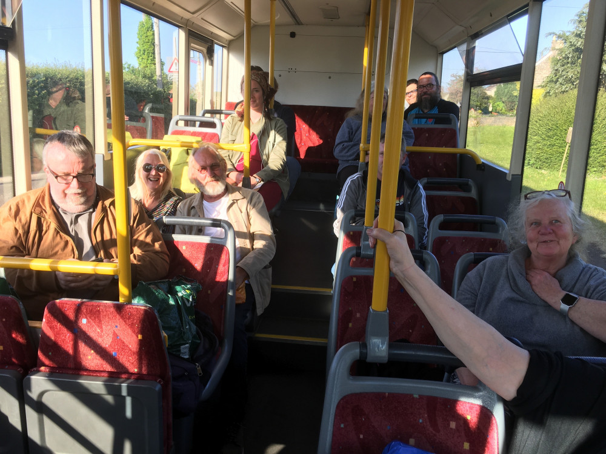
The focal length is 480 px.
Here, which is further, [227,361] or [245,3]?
[245,3]

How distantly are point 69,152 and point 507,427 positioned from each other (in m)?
1.99

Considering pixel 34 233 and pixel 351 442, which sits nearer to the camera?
pixel 351 442

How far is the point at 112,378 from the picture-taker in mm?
1550

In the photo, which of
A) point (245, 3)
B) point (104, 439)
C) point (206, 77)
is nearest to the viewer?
point (104, 439)

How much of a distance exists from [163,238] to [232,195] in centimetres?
61

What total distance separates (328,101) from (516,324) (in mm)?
6786

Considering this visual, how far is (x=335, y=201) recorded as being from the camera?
5.93 m

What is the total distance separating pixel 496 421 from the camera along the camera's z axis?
1.23m

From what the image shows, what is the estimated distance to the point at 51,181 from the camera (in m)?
2.17

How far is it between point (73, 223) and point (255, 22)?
6.70m

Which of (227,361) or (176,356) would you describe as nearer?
(176,356)

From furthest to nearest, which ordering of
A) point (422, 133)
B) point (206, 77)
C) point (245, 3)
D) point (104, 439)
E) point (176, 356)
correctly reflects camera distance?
point (206, 77)
point (422, 133)
point (245, 3)
point (176, 356)
point (104, 439)

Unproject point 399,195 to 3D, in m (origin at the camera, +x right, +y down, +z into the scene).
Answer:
(0.70, -0.23, 3.47)

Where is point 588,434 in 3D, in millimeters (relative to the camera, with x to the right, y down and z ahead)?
(679, 494, 1142)

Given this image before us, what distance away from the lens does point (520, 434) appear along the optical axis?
1.20 meters

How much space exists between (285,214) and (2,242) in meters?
3.33

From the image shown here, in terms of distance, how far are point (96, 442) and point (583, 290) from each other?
178 centimetres

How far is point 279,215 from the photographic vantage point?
4871 millimetres

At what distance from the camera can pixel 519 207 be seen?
2.13m

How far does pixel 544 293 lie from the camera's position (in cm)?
176

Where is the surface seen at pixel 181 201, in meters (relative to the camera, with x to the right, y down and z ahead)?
(-0.80, -0.17, 3.18)

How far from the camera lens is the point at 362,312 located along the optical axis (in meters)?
2.28
